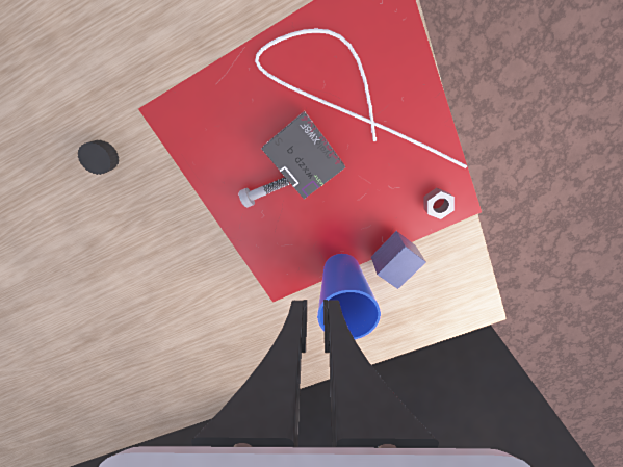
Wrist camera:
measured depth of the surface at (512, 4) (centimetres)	102.4
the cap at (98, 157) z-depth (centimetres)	38.0
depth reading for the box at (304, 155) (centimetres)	37.4
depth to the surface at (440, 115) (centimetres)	37.7
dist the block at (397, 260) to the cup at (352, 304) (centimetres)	8.5
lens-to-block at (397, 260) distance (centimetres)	40.5
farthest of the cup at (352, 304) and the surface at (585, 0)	surface at (585, 0)
